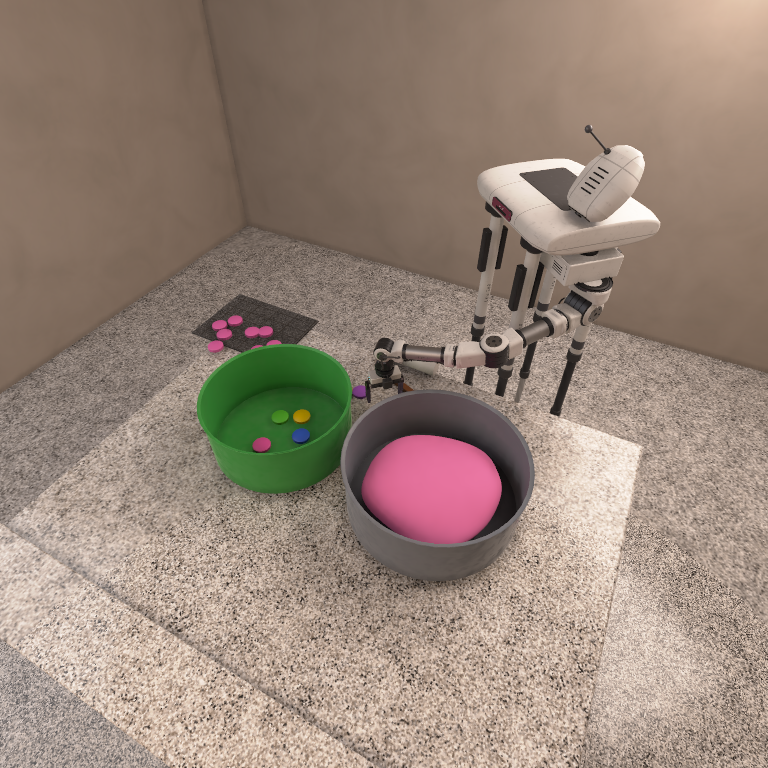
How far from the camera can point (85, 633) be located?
1.365m

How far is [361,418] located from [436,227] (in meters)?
2.351

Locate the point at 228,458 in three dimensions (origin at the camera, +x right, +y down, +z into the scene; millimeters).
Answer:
(-492, 236, 1613)

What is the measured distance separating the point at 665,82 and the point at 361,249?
223.2 cm

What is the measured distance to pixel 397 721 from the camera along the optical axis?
4.074 ft

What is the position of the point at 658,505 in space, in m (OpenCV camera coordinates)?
(1.345, 0.595, 2.496)

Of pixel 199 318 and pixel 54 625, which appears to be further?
pixel 199 318

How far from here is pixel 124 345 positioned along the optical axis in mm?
3325

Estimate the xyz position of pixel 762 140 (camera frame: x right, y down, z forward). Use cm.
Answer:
(183.0, -117.7, 246.4)

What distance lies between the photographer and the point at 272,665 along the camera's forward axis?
52.30 inches

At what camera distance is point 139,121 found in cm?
323.2

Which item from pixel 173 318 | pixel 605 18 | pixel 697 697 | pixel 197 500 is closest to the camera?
pixel 197 500

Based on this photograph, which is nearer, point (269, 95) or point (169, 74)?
point (169, 74)

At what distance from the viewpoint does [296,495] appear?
1692 mm

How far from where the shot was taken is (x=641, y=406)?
2.962 m

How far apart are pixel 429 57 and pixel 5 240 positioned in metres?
2.562

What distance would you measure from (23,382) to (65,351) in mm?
311

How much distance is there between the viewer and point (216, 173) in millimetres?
3954

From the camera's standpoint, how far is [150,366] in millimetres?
3184

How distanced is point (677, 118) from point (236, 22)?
108.46 inches

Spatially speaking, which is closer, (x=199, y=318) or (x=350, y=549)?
(x=350, y=549)

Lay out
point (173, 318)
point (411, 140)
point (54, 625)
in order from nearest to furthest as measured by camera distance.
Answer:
point (54, 625), point (411, 140), point (173, 318)

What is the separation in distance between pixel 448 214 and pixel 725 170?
5.180ft
